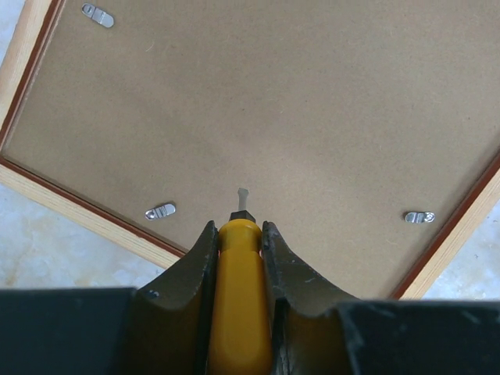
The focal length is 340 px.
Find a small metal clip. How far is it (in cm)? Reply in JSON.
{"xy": [165, 210], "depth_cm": 24.9}
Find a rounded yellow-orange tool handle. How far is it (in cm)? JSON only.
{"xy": [241, 348], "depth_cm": 7.8}
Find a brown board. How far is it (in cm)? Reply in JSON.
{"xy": [346, 107], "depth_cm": 23.0}
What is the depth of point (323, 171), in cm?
24.1
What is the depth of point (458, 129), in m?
0.234
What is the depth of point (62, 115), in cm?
23.4
